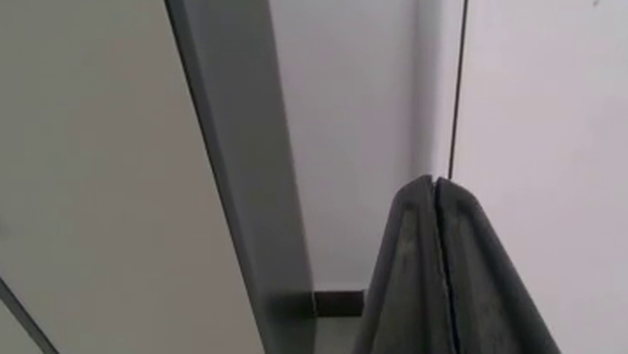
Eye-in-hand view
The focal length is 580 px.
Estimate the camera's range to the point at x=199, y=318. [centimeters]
Approximately 55.9 centimeters.
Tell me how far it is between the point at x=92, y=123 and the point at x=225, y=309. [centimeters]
Approximately 21.9 centimeters.
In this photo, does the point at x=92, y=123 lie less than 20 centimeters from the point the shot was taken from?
No.
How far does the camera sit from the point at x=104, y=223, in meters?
Approximately 0.480 meters.
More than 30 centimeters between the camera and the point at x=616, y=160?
Yes.
